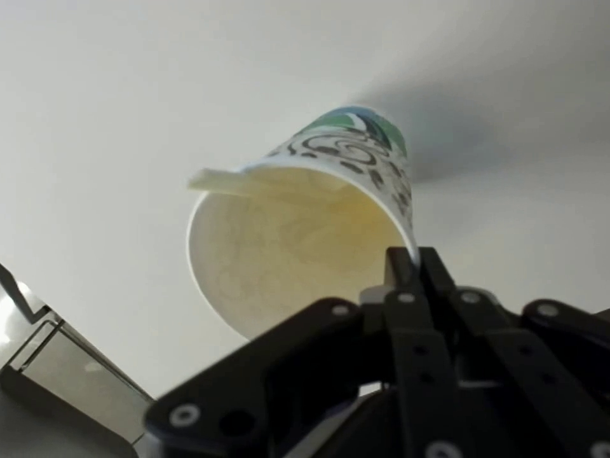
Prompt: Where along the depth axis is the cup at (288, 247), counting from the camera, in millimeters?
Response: Approximately 212 mm.

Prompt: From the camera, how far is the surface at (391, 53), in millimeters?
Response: Estimated at 232 mm.

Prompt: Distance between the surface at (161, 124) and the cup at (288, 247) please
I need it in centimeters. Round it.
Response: ~14 cm

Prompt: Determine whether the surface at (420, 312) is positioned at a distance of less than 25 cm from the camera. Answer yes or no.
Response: Yes

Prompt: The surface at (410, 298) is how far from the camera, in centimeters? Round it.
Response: About 13 cm from the camera.

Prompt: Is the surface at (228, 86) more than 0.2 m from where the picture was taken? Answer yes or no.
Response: Yes

